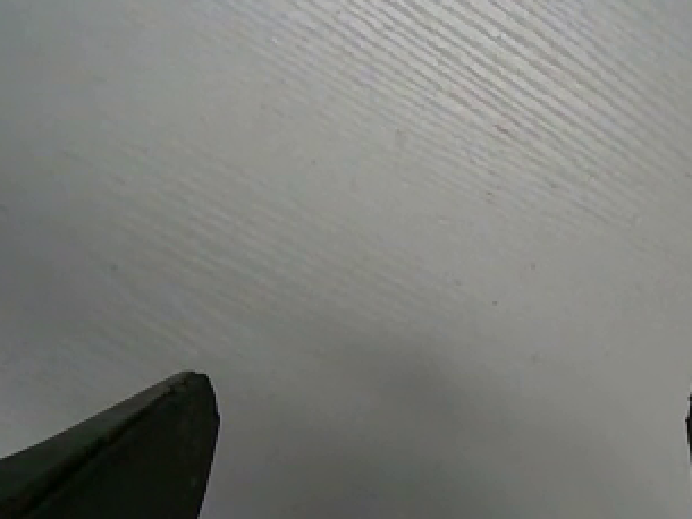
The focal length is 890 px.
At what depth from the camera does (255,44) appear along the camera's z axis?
0.955 ft

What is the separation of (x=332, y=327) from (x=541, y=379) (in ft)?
0.238

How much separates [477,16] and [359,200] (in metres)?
0.070

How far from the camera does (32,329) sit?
303 millimetres

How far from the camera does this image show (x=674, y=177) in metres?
0.288

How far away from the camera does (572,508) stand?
0.300 metres

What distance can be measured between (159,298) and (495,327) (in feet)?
0.361

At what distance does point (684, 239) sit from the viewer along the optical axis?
28.9cm

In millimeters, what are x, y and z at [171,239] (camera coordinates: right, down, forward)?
(-55, -6, 298)

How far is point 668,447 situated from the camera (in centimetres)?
29.6

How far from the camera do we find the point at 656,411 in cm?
29.5

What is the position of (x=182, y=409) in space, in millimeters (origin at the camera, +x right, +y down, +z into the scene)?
(-24, 23, 138)

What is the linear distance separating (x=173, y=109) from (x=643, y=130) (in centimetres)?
15.2

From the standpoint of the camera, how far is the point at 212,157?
0.295 m

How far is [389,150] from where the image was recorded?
292 mm

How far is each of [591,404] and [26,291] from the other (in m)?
0.189

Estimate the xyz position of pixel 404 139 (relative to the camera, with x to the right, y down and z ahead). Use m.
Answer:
(0.020, -0.039, 0.292)

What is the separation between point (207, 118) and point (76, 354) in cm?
8.8
